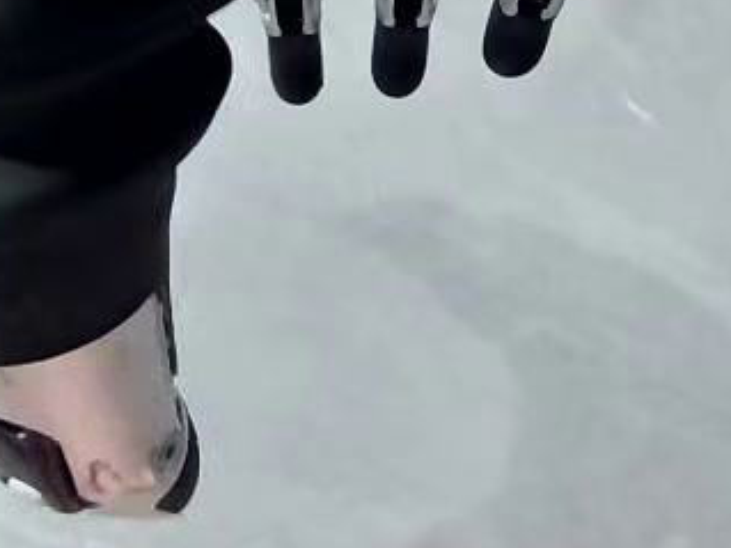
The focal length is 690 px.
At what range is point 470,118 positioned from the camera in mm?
290

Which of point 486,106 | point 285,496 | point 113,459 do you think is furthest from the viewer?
point 486,106

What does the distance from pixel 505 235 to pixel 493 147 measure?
42 mm

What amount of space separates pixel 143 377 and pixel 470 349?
181 millimetres

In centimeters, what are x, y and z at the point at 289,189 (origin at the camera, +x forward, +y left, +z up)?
(23.9, 2.7, 3.0)

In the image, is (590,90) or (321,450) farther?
(590,90)

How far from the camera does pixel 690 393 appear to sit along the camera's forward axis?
0.266 m

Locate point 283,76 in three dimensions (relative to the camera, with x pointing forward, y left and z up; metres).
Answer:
(0.154, 0.019, 0.045)

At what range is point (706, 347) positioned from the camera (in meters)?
0.279

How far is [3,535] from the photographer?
162mm

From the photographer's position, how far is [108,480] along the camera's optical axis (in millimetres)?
69

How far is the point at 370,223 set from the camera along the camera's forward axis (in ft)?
0.805

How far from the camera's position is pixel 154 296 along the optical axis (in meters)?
0.063

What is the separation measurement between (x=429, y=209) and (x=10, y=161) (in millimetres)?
219

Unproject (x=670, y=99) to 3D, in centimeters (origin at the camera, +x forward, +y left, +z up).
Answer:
(35.2, -15.2, 8.8)

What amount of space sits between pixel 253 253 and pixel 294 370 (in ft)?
0.133

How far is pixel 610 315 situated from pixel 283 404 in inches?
5.29

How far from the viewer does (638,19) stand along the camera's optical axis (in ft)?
1.240

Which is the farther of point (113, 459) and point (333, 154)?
point (333, 154)

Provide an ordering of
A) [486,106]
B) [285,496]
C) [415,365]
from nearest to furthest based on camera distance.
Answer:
[285,496] < [415,365] < [486,106]

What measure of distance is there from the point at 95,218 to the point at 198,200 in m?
0.177

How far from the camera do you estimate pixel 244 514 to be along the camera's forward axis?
18.5cm

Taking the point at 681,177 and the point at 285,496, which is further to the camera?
the point at 681,177
